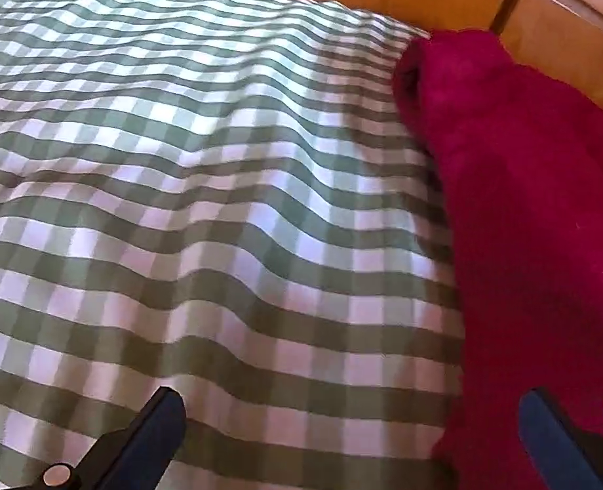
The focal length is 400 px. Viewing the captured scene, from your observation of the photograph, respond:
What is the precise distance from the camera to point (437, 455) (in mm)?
136

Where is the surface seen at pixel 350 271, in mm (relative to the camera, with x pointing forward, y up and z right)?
(193, -13, 23)

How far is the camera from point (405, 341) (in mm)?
170

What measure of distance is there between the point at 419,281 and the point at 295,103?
6.23 inches

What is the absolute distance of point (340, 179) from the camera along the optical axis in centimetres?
23.7

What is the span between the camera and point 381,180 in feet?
0.793

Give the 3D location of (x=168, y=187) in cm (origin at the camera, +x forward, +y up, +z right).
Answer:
(21.0, 3.2, -7.3)

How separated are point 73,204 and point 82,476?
0.152 metres

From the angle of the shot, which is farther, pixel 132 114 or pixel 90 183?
pixel 132 114

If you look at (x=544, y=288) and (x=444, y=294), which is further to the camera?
(x=444, y=294)

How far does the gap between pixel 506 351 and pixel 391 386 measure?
0.166 feet

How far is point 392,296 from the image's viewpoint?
186 mm

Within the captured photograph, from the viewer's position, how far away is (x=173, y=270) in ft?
0.563

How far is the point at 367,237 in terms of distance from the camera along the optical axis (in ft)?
0.686

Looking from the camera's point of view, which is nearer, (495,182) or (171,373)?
(171,373)

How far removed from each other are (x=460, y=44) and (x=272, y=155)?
0.707 ft

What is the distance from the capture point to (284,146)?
23.3 cm

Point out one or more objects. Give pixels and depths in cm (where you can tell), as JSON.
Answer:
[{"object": "bed", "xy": [120, 208], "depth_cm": 19.1}, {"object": "red cloth", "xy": [566, 286]}]
